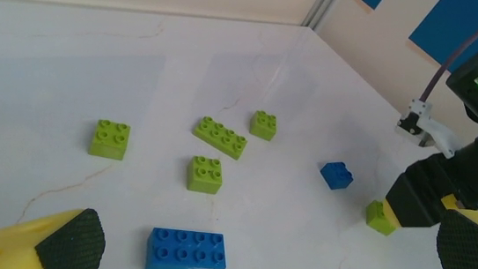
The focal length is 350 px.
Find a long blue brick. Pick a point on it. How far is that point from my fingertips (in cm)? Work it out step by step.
Where the fingertips would meet: pixel (270, 227), depth ≈ 9.4 cm
Long blue brick: pixel (186, 251), depth ≈ 28.4 cm
Ahead = object depth − fingertip depth = 28.4 − 9.4 = 19.0 cm
Right of the fingertips ≈ -6.6 cm
Down from the fingertips ≈ 9.1 cm
Total distance = √(ahead² + right² + down²) = √(19.0² + (-6.6)² + 9.1²) = 22.1 cm
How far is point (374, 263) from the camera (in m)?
0.402
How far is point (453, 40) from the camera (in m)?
0.730
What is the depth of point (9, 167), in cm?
28.6
